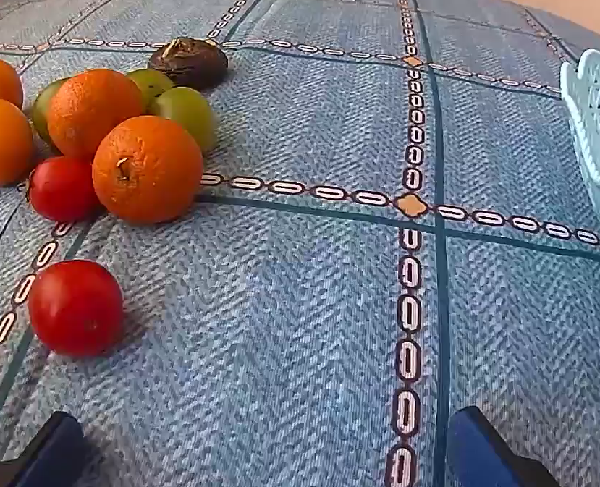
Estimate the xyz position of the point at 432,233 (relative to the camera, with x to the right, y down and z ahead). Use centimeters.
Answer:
(4.8, -0.4, 15.6)

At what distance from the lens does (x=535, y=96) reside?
0.234 m

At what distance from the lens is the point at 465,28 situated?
307mm

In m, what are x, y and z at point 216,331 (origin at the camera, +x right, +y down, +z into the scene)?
(-0.024, 0.025, 0.126)

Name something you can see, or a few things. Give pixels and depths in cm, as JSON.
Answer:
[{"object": "lone tomato", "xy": [74, 307], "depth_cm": 10.5}, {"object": "cloth", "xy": [269, 331], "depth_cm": 12.6}]

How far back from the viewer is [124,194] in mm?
136

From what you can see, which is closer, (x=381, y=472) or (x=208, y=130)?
(x=381, y=472)

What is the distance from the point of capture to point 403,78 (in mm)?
233

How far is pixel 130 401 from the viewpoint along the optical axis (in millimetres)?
109

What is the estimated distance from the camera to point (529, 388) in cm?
11.5

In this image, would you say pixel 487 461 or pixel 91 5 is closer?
pixel 487 461

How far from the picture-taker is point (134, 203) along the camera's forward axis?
13.8 centimetres

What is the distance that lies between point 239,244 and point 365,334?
0.051 m

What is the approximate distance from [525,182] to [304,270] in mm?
110

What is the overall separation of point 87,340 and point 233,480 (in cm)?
5.4

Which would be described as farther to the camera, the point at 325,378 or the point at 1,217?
the point at 1,217

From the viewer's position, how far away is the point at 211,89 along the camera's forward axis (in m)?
0.218

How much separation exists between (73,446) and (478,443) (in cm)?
9.6
